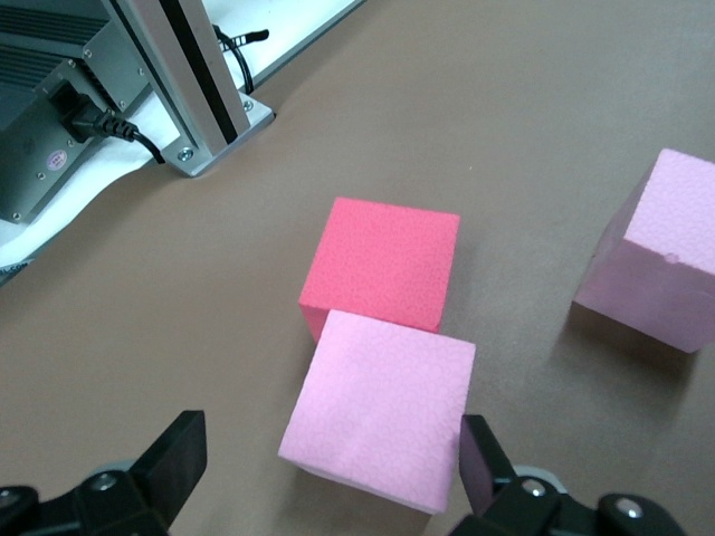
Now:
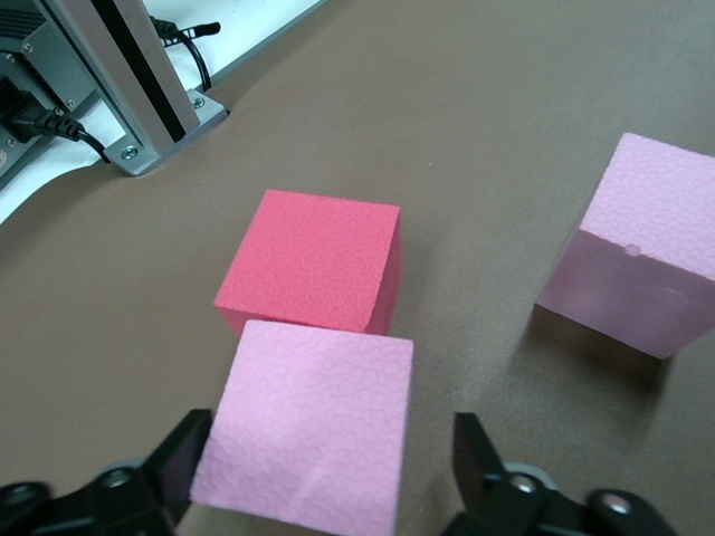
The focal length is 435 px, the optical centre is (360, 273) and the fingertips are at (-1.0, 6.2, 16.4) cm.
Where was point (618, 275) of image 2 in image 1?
[656, 279]
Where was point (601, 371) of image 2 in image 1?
[633, 363]
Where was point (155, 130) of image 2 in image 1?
[211, 132]
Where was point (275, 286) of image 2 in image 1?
[352, 287]
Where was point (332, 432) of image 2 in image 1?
[400, 415]
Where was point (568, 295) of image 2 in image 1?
[605, 295]
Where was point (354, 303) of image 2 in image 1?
[425, 302]
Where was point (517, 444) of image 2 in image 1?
[559, 427]
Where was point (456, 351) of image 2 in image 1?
[501, 343]
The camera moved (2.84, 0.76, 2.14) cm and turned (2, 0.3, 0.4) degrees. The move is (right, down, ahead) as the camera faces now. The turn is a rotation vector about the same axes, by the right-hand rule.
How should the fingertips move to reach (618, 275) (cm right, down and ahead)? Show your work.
Same point in image 1: (656, 279)
Lens distortion: small, but there's too little parallax to triangulate reliably
Depth: about 16.7 cm
Right of the camera = (x - centre x) * depth / focal length = (618 - 360) * 16.7 / 435 = 9.9 cm
Down from the camera = (y - centre y) * depth / focal length = (275 - 273) * 16.7 / 435 = 0.1 cm
Offset = (right, down, depth) - fingertips = (9.9, 0.1, 16.7) - (-1.0, 6.2, 16.4) = (10.9, -6.1, 0.3) cm
Between the fingers? no
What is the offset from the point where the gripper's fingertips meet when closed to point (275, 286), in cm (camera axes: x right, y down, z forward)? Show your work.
Same point in image 1: (352, 287)
Lens distortion: small
Corrected for the turn = (352, 287) rotated by (-2, -0.3, -0.4) degrees = (350, 302)
Shift in x = 350 - 275 = 75 px
Pixels from centre = 350 - 360 = -10 px
Depth = (focal length * move right - pixels from centre * move ahead) / shift = (435 * 2.84 - (-10) * 2.14) / 75 = (1235.4 - (-21.4)) / 75 = 1256.8 / 75 = 16.8 cm
Right of the camera = (x - centre x) * depth / focal length = (275 - 360) * 16.8 / 435 = -3.3 cm
Down from the camera = (y - centre y) * depth / focal length = (286 - 273) * 16.8 / 435 = 0.5 cm
Offset = (right, down, depth) - fingertips = (-3.3, 0.5, 16.8) - (-1.0, 6.2, 16.4) = (-2.3, -5.7, 0.4) cm
Between the fingers? no
